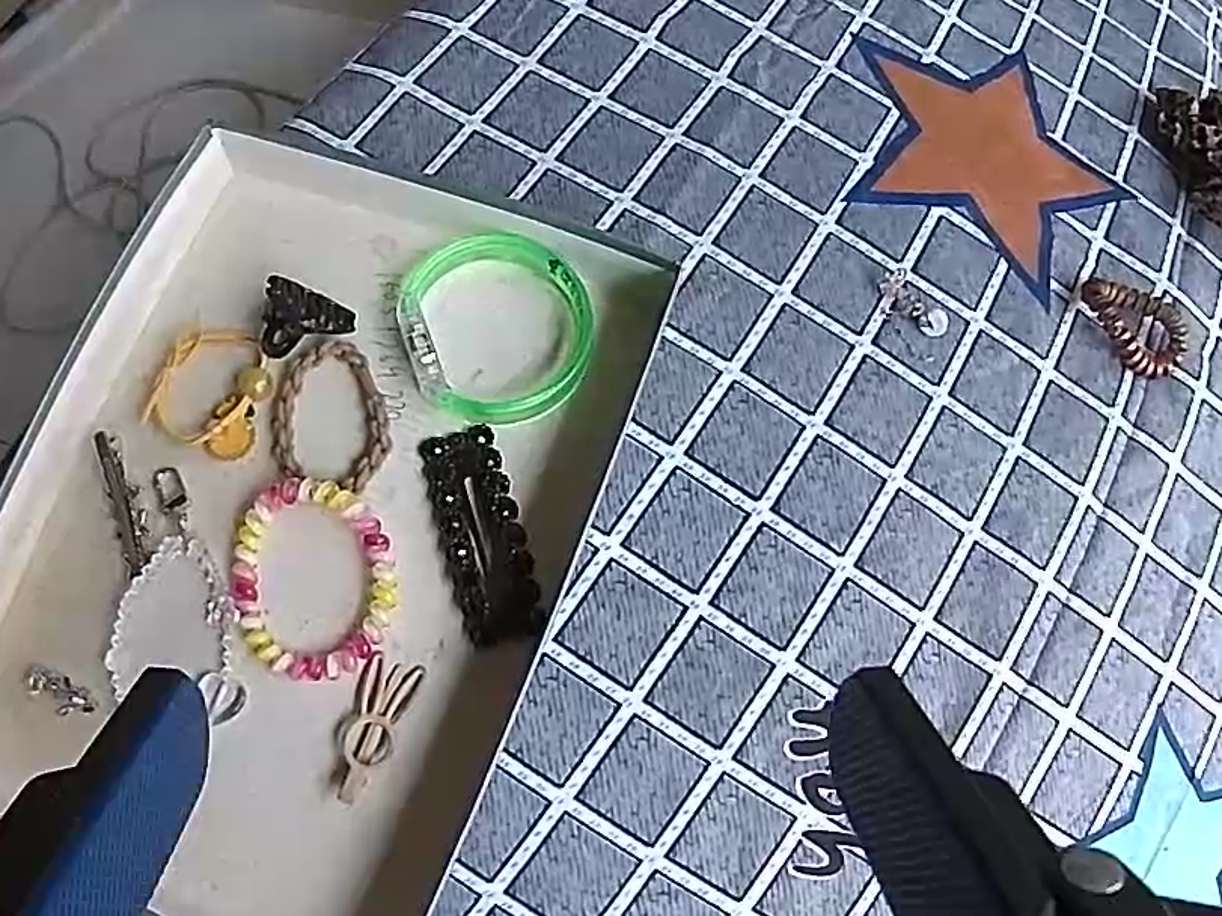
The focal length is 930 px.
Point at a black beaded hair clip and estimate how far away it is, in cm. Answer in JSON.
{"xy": [476, 514], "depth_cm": 34.7}
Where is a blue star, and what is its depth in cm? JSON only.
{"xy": [1180, 833], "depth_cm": 30.2}
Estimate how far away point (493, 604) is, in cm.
33.5
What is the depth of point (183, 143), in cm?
109.2
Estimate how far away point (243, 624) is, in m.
0.333
